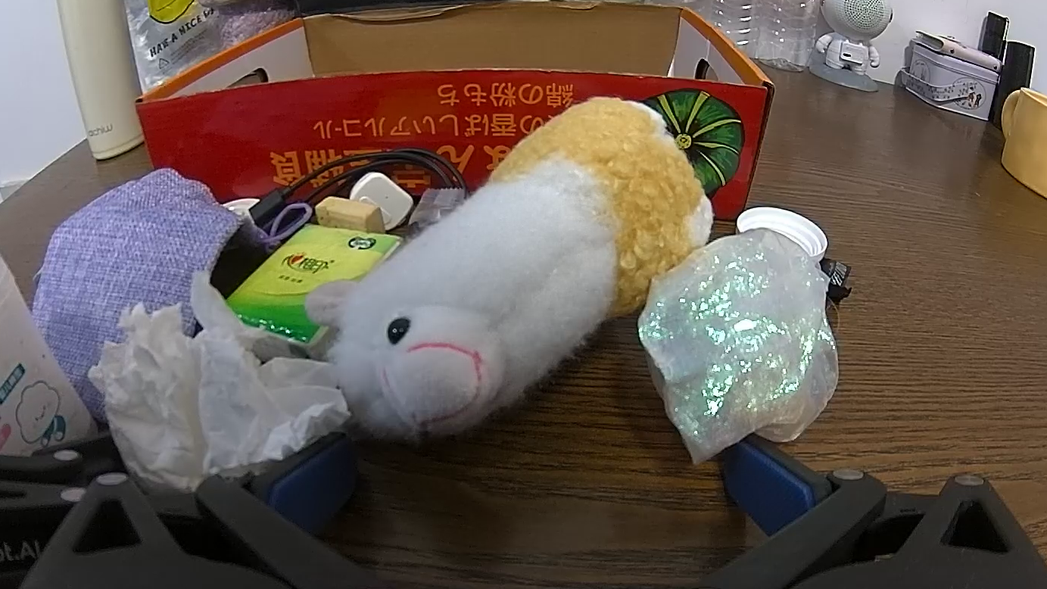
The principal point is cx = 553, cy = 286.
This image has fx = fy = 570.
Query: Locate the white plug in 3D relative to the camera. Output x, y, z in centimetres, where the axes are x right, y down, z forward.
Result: (-7.3, -4.9, 24.3)
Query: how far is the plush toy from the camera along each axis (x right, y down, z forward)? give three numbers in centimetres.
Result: (-0.6, -0.8, 12.5)
